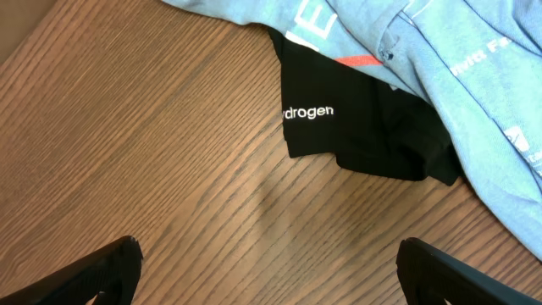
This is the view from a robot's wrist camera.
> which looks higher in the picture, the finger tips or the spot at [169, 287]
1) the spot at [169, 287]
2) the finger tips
2
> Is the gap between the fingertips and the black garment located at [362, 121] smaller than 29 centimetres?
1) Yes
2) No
1
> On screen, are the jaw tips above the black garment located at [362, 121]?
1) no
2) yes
1
